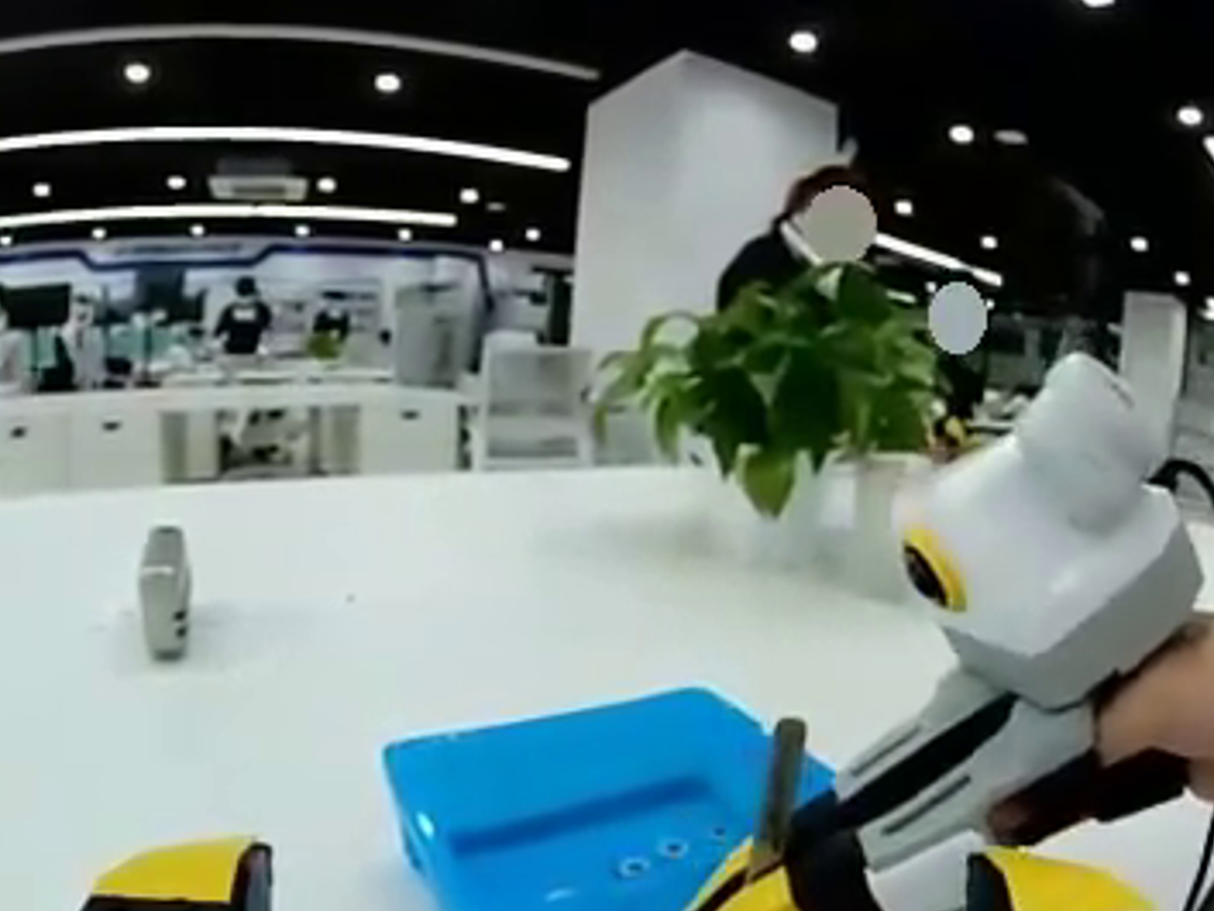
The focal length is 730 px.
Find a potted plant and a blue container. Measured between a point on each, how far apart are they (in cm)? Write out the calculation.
Potted plant: at (813, 372), depth ≈ 69.0 cm
Blue container: at (569, 830), depth ≈ 31.2 cm
Offset across the image ≈ 35.1 cm
Depth offset = 69.0 - 31.2 = 37.8 cm
Total distance = √(offset across the image² + depth offset²) = √(35.1² + 37.8²) = 51.6 cm
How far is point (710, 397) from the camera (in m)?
0.751
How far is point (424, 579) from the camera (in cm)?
65.7
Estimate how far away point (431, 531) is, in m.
0.823
